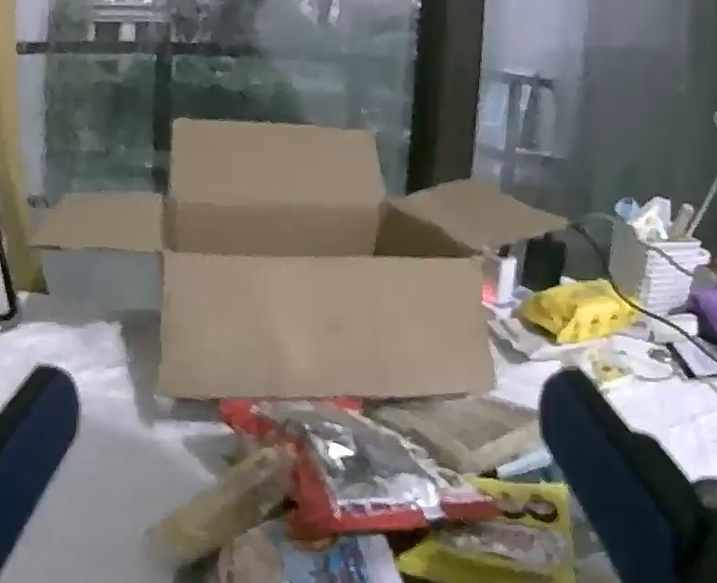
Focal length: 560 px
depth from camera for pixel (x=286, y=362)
38.9 cm

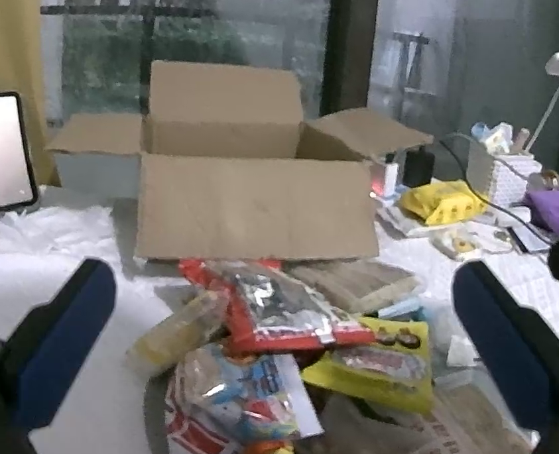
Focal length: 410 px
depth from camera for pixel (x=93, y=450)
22.4 cm

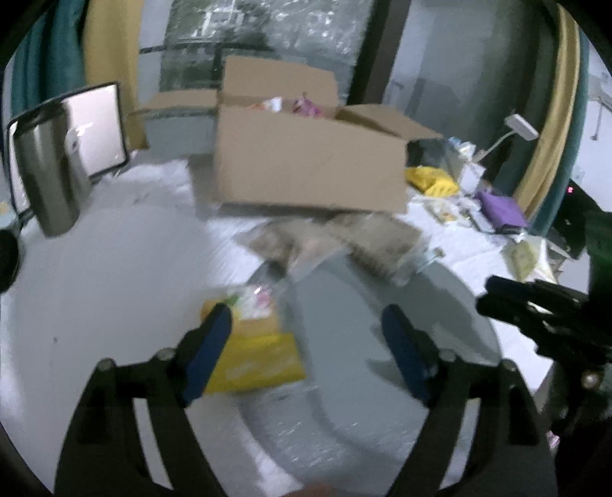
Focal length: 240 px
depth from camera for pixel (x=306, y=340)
17.9 cm

